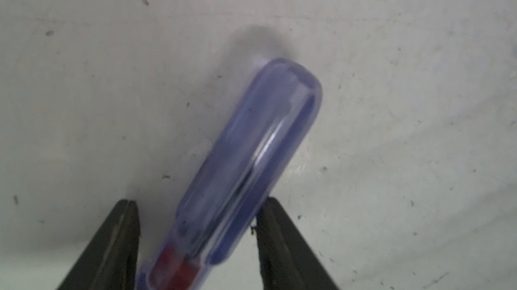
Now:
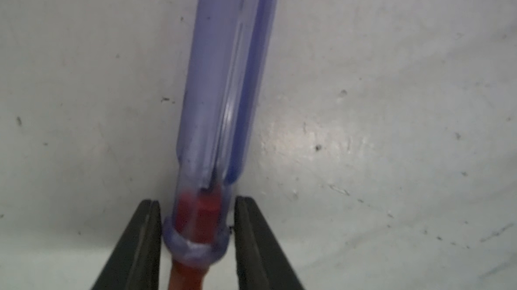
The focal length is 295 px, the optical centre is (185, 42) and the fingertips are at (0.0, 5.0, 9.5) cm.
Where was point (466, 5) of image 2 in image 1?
[425, 98]
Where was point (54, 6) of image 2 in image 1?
[63, 89]
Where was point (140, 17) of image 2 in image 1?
[149, 102]
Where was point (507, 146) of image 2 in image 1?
[448, 210]
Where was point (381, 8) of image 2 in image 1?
[360, 98]
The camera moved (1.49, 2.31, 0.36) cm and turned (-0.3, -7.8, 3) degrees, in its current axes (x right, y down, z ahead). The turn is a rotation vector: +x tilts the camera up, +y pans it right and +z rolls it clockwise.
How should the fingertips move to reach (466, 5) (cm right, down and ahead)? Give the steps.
In image 1: (425, 98)
Lens distortion: small
Corrected for the turn = (425, 98) rotated by (0.3, 7.8, -3) degrees = (503, 88)
Disparity in y = 88 - 5 = 83 px
Pixels from centre = 88 - 42 = 46 px
Depth = (focal length × move down - pixels from centre × move ahead) / disparity = (295 × 2.31 - 46 × 0.36) / 83 = (681.45 - 16.56) / 83 = 664.89 / 83 = 8.0 cm
Right of the camera = (x - centre x) × depth / focal length = (466 - 185) × 8.0 / 295 = 7.6 cm
Down from the camera = (y - centre y) × depth / focal length = (5 - 42) × 8.0 / 295 = -1.0 cm
Offset = (right, down, depth) - fingertips = (7.6, -1.0, 8.0) - (0.0, 5.0, 9.5) = (7.6, -6.0, -1.5) cm
Would closing now pinch that exact spot? no
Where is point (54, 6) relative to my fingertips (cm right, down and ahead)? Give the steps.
In image 1: (63, 89)
Lens distortion: small
Corrected for the turn = (63, 89) rotated by (0.3, 7.8, -3) degrees = (110, 90)
Disparity in y = 90 - 6 = 84 px
Pixels from centre = 90 - 42 = 48 px
Depth = (focal length × move down - pixels from centre × move ahead) / disparity = (295 × 2.31 - 48 × 0.36) / 84 = (681.45 - 17.28) / 84 = 664.17 / 84 = 7.9 cm
Right of the camera = (x - centre x) × depth / focal length = (54 - 185) × 7.9 / 295 = -3.5 cm
Down from the camera = (y - centre y) × depth / focal length = (6 - 42) × 7.9 / 295 = -1.0 cm
Offset = (right, down, depth) - fingertips = (-3.5, -1.0, 7.9) - (0.0, 5.0, 9.5) = (-3.5, -6.0, -1.6) cm
Would closing now pinch that exact spot? no
